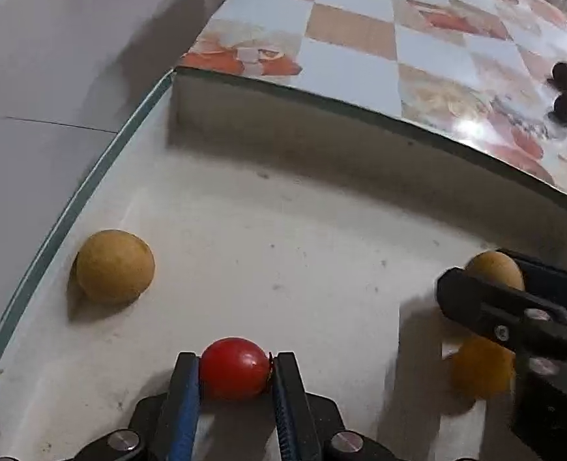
* **the tan round fruit seen at column 113, row 267 depth (centimetres):** 12
* **depth at the orange fruit seen at column 481, row 367 (centimetres):** 12
